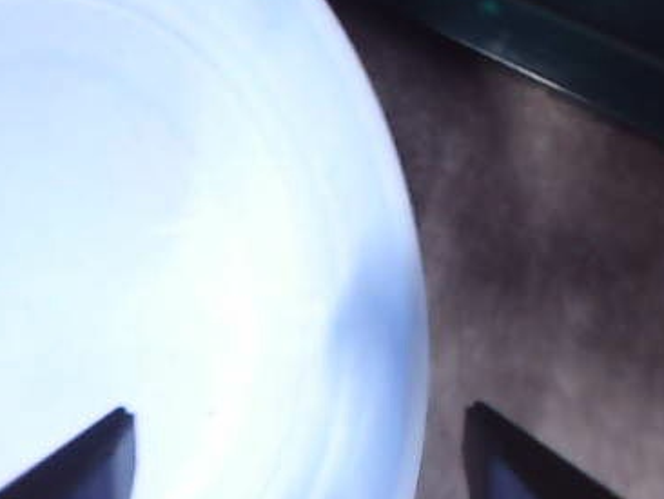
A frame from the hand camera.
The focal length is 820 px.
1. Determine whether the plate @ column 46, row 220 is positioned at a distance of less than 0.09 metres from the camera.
No.
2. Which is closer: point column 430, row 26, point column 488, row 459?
Point column 488, row 459.
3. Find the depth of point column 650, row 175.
~0.134 metres.
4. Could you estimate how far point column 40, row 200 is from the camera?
~0.178 metres.
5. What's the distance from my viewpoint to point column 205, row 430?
~0.165 metres.
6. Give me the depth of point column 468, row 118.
~0.144 metres.
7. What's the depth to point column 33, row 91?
~0.176 metres.
